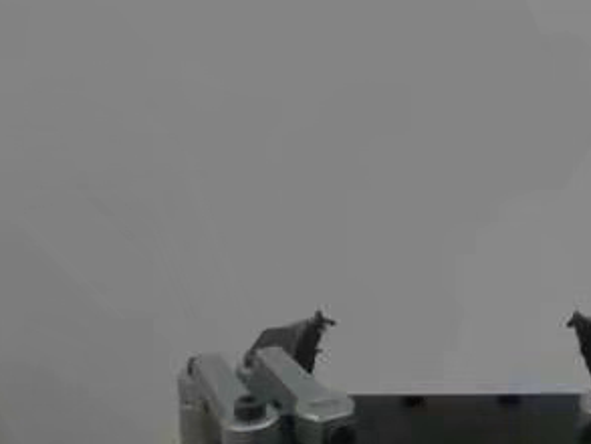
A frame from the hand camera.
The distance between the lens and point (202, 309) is 681 mm.
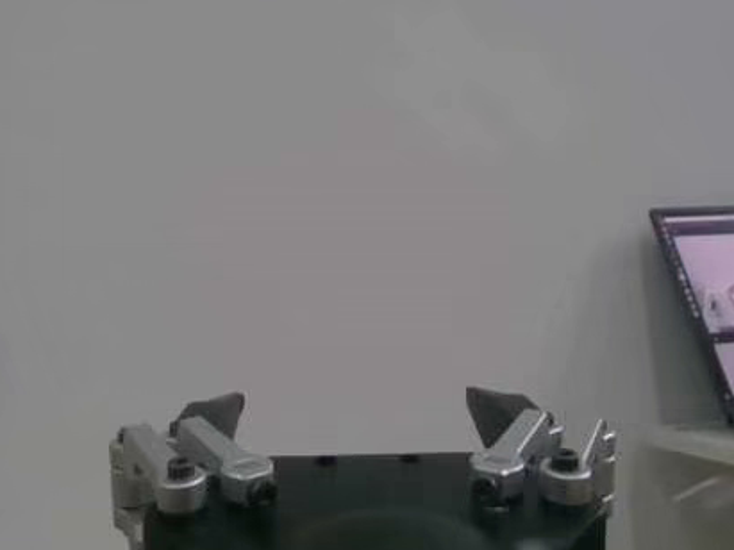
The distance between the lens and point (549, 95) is 707 mm.
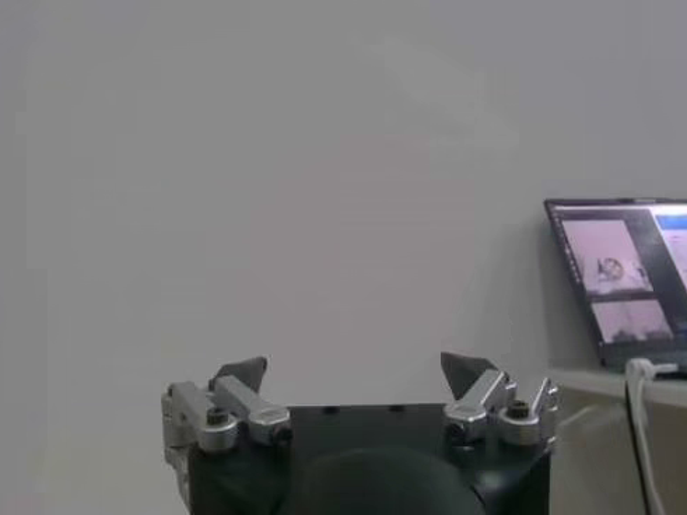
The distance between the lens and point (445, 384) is 639 mm.
